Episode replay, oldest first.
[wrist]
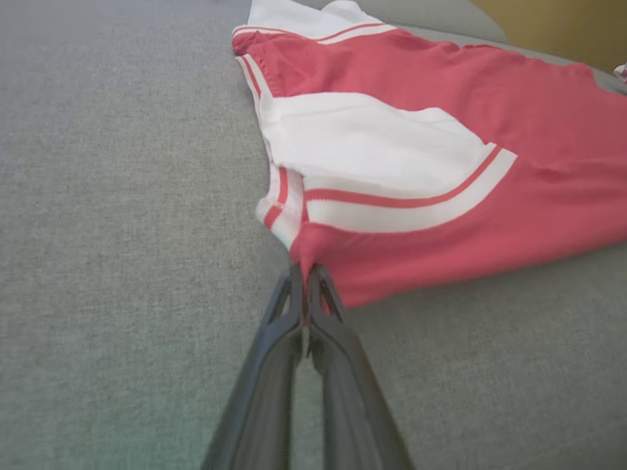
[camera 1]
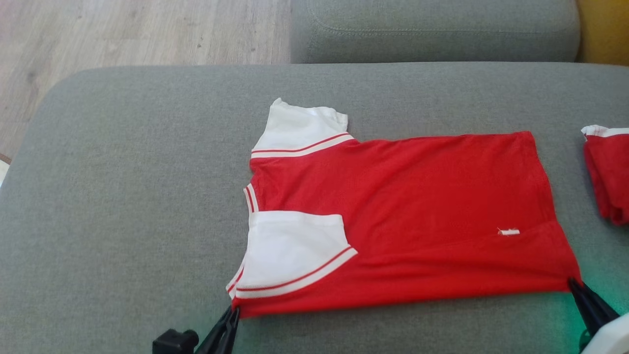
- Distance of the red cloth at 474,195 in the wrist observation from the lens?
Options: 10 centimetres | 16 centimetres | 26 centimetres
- 16 centimetres
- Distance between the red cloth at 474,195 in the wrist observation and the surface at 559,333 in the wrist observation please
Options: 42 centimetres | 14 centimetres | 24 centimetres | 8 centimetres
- 8 centimetres
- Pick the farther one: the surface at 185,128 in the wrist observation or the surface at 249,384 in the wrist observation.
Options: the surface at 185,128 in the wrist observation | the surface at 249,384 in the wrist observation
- the surface at 185,128 in the wrist observation
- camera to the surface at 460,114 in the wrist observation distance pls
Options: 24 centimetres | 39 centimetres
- 24 centimetres
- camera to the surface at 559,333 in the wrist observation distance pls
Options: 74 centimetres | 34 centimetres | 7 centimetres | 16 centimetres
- 16 centimetres
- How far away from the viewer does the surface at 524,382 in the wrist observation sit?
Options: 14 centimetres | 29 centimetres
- 14 centimetres
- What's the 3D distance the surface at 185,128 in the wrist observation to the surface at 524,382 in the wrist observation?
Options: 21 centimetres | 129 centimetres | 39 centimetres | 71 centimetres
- 21 centimetres
